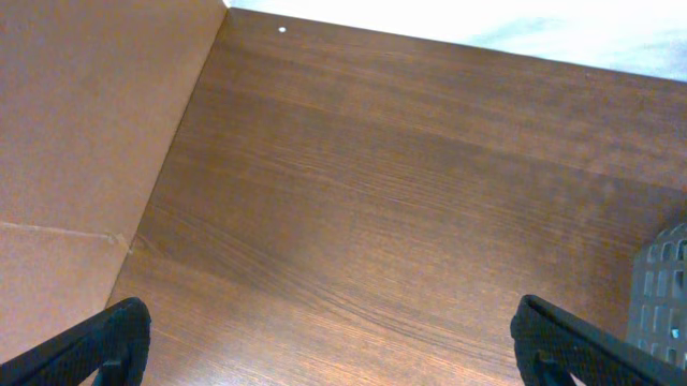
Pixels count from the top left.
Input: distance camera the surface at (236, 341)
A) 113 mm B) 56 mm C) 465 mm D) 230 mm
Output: C) 465 mm
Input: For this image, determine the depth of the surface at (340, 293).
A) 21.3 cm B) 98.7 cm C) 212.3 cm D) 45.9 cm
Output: D) 45.9 cm
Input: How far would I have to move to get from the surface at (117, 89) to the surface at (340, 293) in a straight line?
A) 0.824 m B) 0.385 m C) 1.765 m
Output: B) 0.385 m
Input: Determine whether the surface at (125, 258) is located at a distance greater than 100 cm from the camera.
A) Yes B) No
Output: B) No
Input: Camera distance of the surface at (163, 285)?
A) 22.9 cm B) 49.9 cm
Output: B) 49.9 cm
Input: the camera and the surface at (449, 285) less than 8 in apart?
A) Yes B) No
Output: B) No
